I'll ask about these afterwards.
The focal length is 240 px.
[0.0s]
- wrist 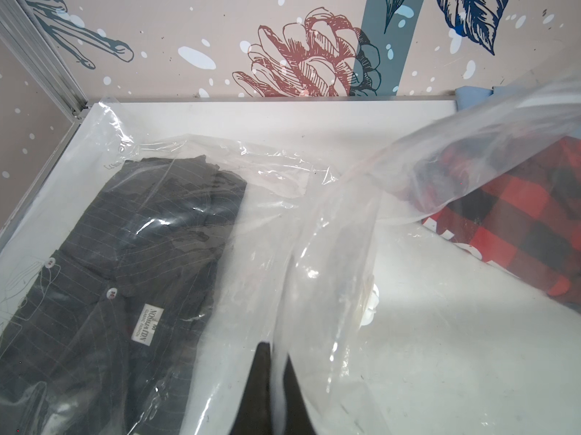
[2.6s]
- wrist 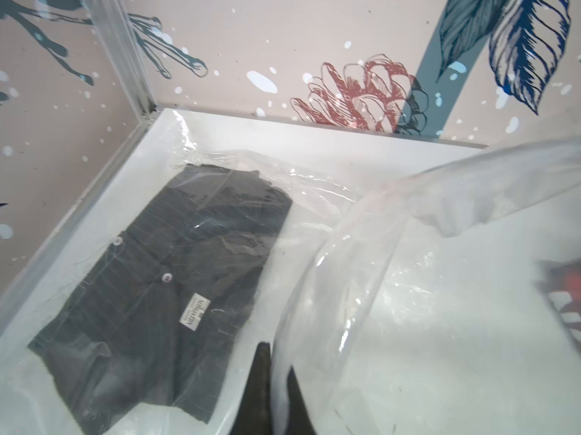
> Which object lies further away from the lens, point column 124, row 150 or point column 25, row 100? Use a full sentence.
Measured from the camera, the farther of point column 124, row 150 and point column 25, row 100 is point column 124, row 150.
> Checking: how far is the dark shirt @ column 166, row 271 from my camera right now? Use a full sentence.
The range from the camera to the dark shirt @ column 166, row 271 is 303mm.
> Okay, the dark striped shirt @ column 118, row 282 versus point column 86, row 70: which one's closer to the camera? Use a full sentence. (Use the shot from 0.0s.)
For the dark striped shirt @ column 118, row 282 versus point column 86, row 70, closer to the camera is the dark striped shirt @ column 118, row 282.
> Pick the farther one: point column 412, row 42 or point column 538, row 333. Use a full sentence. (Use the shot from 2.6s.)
Of point column 412, row 42 and point column 538, row 333, the camera is farther from point column 412, row 42.
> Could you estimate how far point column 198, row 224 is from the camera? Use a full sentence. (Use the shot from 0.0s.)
Point column 198, row 224 has a depth from the camera of 305mm.
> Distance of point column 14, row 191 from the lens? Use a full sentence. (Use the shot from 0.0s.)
In camera coordinates, point column 14, row 191 has a depth of 361mm.
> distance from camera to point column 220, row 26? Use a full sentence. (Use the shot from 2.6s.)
Measured from the camera, point column 220, row 26 is 413mm away.
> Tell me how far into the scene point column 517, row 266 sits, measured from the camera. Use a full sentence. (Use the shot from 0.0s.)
Along the camera's viewing axis, point column 517, row 266 is 296mm out.
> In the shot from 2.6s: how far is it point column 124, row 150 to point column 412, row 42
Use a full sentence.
The distance of point column 124, row 150 from point column 412, row 42 is about 554mm.
